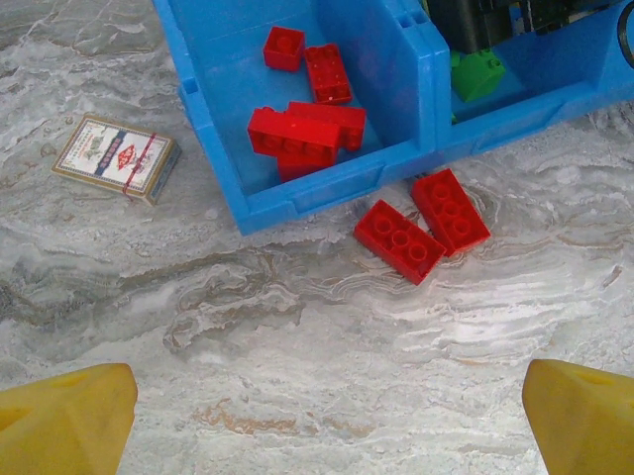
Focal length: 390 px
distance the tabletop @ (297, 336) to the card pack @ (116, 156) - 21.1 cm
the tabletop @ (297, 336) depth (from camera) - 28.8 cm
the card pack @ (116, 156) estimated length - 9.1 cm
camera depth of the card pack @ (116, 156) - 32.2 cm
